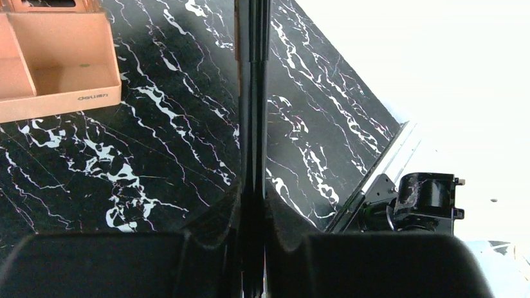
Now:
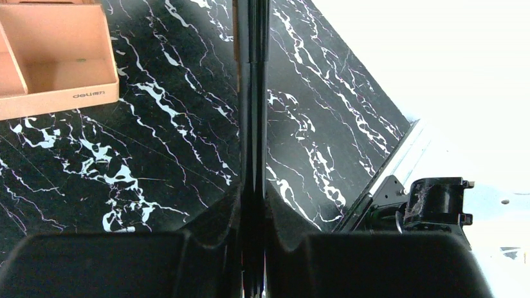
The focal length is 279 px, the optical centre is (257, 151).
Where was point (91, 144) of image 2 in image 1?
[95, 144]
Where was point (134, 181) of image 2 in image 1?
[136, 178]
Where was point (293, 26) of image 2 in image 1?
[286, 33]
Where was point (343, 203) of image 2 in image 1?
[337, 200]
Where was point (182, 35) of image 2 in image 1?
[180, 42]
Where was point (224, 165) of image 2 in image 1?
[222, 164]
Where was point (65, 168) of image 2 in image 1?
[70, 166]
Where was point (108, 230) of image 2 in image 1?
[111, 225]
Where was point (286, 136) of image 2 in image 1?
[280, 137]
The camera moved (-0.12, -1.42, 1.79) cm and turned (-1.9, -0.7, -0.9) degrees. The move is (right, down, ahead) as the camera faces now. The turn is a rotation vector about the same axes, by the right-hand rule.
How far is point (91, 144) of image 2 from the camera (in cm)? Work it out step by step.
Same point in image 1: (95, 144)
Lens distortion: small
With the camera's turn undone = (95, 144) rotated by (1.9, 0.7, 0.9) degrees = (99, 132)
Shift in y = 132 - 144 = -12 px
Pixels from centre = 132 - 151 = -19 px
Depth = (focal length * move down - pixels from centre * move ahead) / shift = (279 * (-1.42) - (-19) * 1.79) / (-12) = (-396.18 - (-34.01)) / (-12) = -362.17 / (-12) = 30.2 cm
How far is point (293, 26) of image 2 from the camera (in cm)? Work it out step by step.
Same point in image 1: (286, 33)
Lens distortion: small
With the camera's turn undone = (286, 33) rotated by (1.9, 0.7, 0.9) degrees = (292, 22)
Shift in y = 22 - 26 = -4 px, too small to triangulate
Depth by eye ~ 51.9 cm
